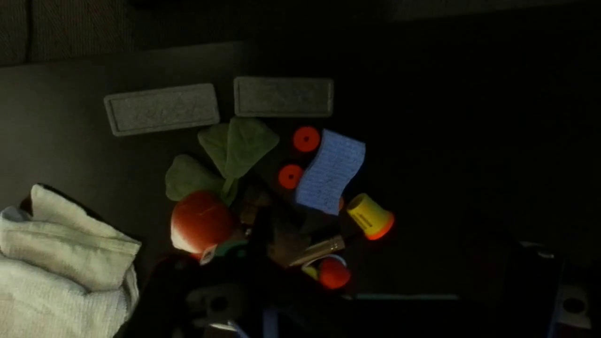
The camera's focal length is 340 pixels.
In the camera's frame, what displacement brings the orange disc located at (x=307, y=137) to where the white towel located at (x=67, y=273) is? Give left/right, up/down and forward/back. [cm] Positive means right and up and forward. [-31.7, -18.0, -0.1]
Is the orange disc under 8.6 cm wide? Yes
